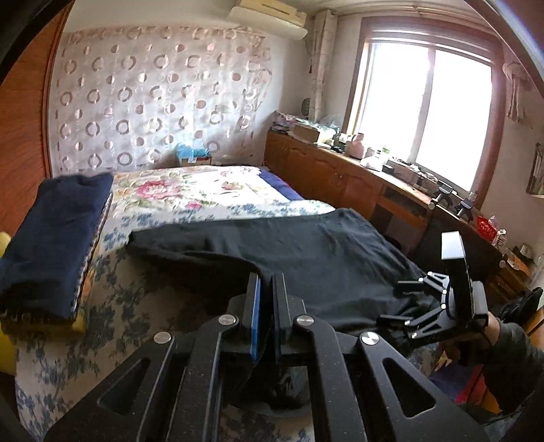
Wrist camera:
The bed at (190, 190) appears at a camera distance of 110 cm.
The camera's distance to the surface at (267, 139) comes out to 223 cm.
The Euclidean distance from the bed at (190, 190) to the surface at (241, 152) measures 123 cm.
